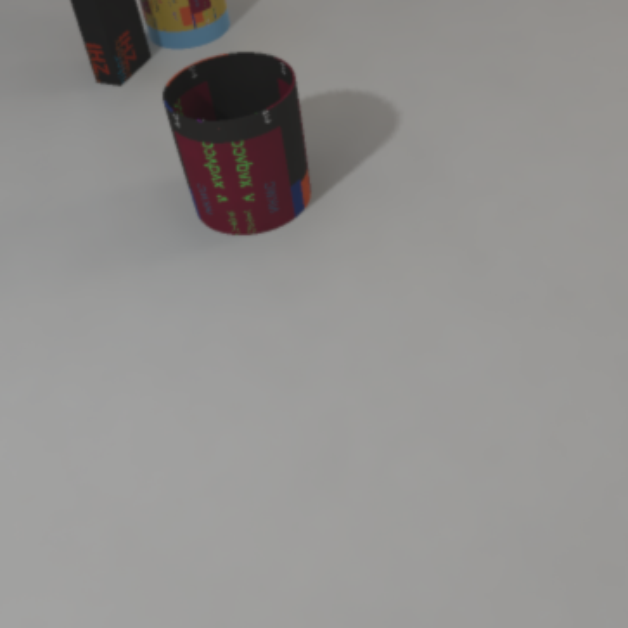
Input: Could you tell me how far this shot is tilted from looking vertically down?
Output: ~46 deg
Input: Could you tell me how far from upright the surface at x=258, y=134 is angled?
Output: ~1 deg
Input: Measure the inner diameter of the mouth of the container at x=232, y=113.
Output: ~0.073 metres
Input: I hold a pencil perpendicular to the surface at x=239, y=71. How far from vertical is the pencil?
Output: ~89 deg
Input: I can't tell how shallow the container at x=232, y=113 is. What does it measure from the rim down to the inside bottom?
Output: ~0.077 metres
